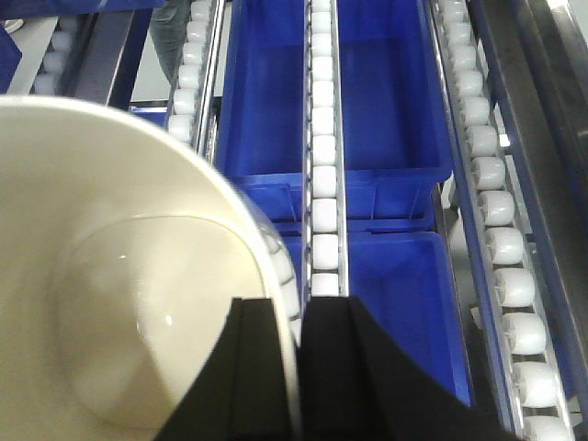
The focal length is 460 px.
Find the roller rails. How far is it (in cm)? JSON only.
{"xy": [322, 156], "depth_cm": 43.9}
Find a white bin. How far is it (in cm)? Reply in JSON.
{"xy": [129, 302], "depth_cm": 18.0}
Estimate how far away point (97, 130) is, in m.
0.12
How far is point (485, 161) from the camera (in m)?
0.41
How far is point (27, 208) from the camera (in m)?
0.15
